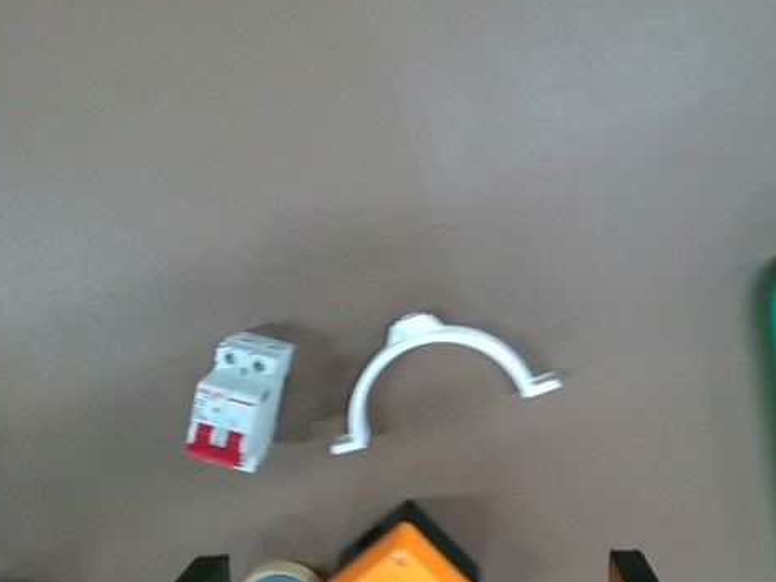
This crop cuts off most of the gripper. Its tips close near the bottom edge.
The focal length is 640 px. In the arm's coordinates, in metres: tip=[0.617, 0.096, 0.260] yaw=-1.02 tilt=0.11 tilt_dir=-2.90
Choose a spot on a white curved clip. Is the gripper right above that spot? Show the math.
White curved clip: at (420, 329)
Where the gripper would land: (455, 340)
Error right in the picture ≈ -0.022 m
Error up in the picture ≈ 0.006 m
Picture right, in the arm's axes = (cos(yaw), sin(yaw)) = (cos(-1.02), sin(-1.02)) = (0.523, -0.852)
Picture up, in the arm's axes = (-sin(yaw), cos(yaw)) = (0.852, 0.523)
Move = error right × picture right + error up × picture up = -0.022 × (0.523, -0.852) + 0.006 × (0.852, 0.523) = (-0.006, 0.022) m
Goal = tip + move = (0.617, 0.096) + (-0.006, 0.022) = (0.611, 0.118) m
Length of the move = √((-0.006)² + 0.022²) = 0.023 m
Lined up (within 0.02 m)? 0.023 ≥ 0.02, so no
